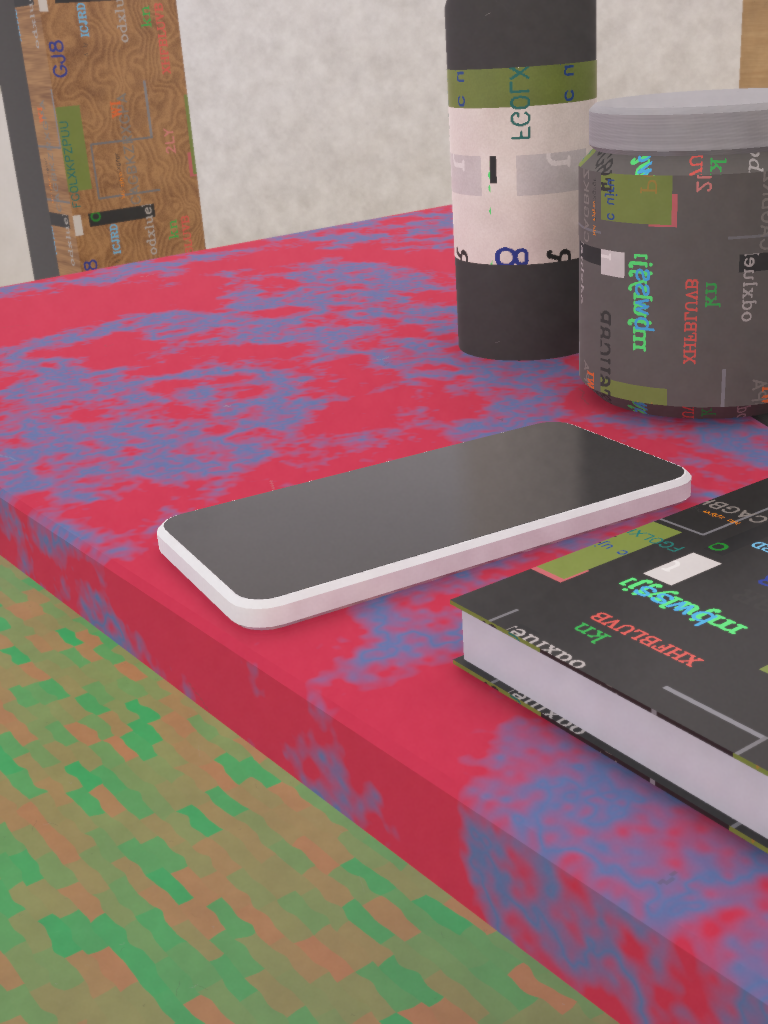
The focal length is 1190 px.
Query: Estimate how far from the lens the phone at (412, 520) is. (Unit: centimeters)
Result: About 32 cm from the camera.
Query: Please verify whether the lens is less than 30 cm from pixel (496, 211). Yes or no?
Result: no
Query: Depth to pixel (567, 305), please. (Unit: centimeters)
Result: I'd say 49 cm.
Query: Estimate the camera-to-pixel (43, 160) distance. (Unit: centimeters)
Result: Roughly 168 cm.
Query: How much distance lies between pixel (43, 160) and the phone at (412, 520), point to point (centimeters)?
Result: Around 152 cm.
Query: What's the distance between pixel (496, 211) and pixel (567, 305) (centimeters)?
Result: ~5 cm
